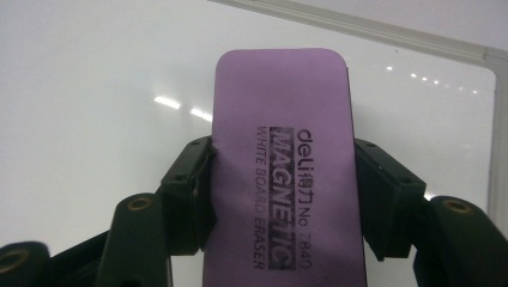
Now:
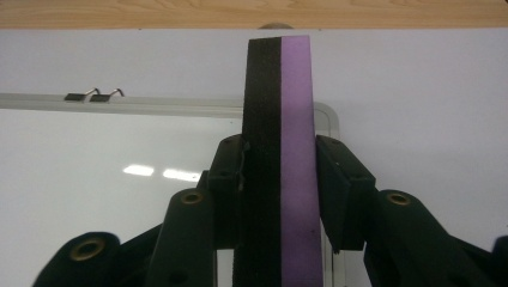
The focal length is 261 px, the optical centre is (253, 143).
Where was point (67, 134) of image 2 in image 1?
[207, 24]
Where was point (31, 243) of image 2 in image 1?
[177, 124]
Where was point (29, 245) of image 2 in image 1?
[175, 126]
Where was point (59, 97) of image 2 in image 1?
out of view
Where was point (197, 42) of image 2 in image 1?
out of view
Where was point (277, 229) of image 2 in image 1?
moved
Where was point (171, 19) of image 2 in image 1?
out of view
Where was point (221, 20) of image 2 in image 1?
out of view
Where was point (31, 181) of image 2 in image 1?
[171, 64]
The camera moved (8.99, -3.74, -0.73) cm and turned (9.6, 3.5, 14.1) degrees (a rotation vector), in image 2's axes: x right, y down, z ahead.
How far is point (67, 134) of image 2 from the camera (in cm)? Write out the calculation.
In image 1: (207, 24)
Lens distortion: small
Without the rotation = (207, 24) rotated by (-9.6, -3.5, -14.1) degrees = (172, 87)
Disparity in x = 172 - 67 = 105 px
Pixels from centre = 172 - 253 = -81 px
Depth = (focal length × move right - pixels from centre × move ahead) / disparity = (261 × 8.99 - (-81) × (-0.73)) / 105 = (2346.39 - 59.13) / 105 = 2287.26 / 105 = 21.8 cm
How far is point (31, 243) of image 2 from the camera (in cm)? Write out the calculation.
In image 1: (177, 124)
Lens distortion: small
Without the rotation = (177, 124) rotated by (-9.6, -3.5, -14.1) degrees = (162, 189)
Disparity in x = 162 - 31 = 131 px
Pixels from centre = 162 - 253 = -91 px
Depth = (focal length × move right - pixels from centre × move ahead) / disparity = (261 × 8.99 - (-91) × (-0.73)) / 131 = (2346.39 - 66.43) / 131 = 2279.96 / 131 = 17.4 cm
